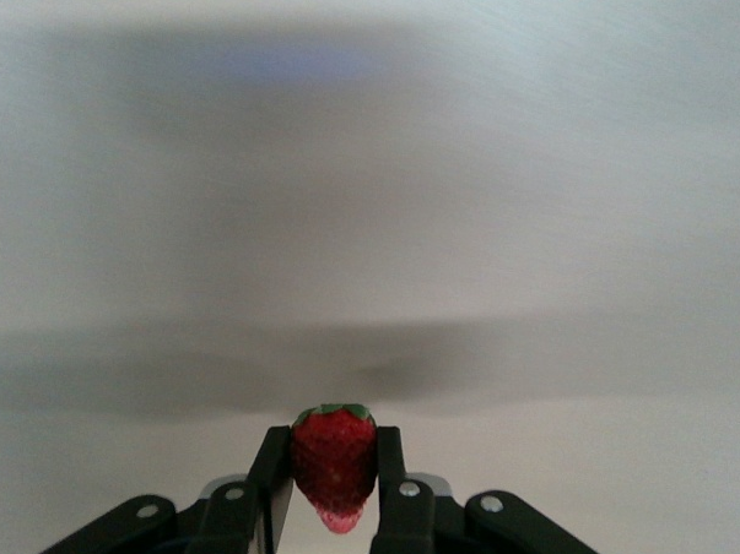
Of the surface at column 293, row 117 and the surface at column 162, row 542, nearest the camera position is the surface at column 162, row 542.
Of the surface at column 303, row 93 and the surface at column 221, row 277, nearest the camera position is the surface at column 303, row 93.
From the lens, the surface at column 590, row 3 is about 5 inches away.
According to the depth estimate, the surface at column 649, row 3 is 5 inches from the camera.
